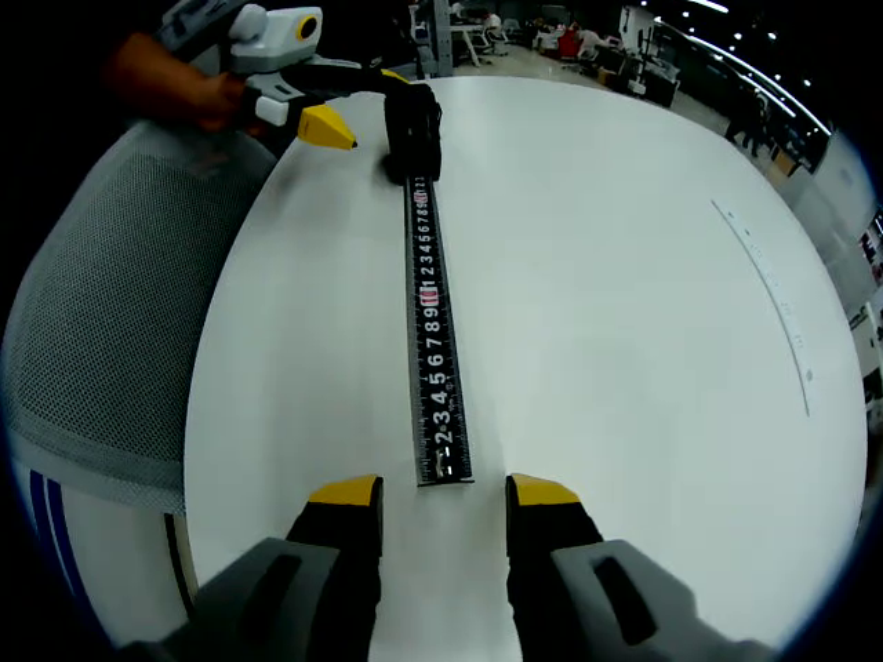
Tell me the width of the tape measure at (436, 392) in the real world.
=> 25 mm.
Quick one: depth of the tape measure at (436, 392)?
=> 141 mm.
